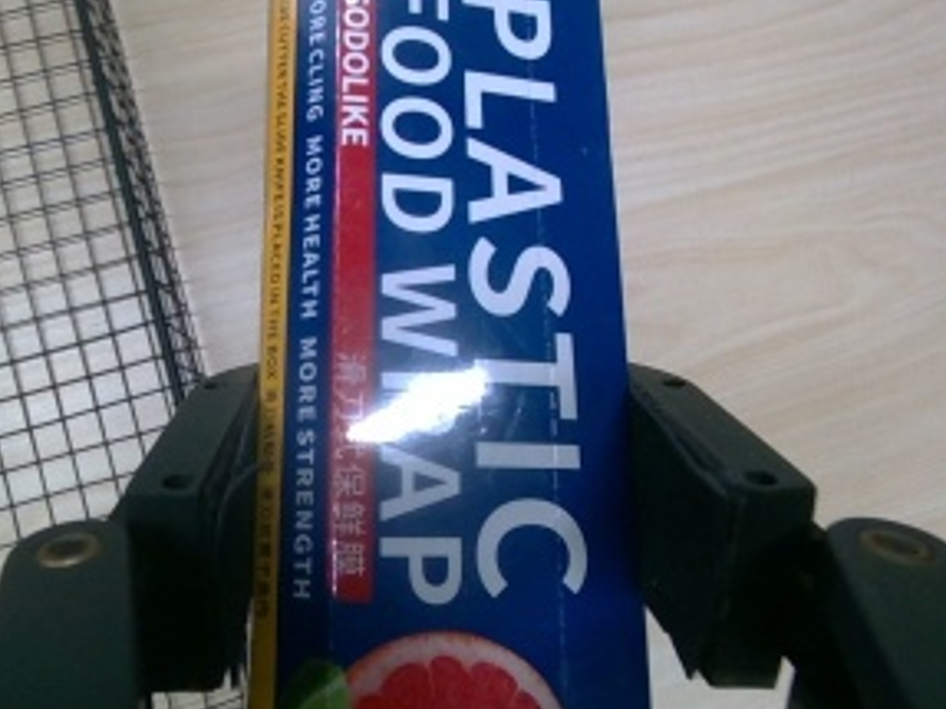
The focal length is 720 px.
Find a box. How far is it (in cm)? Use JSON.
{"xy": [449, 631], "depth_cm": 7.9}
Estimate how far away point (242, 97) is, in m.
0.276
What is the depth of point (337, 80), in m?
0.093
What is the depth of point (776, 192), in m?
0.292
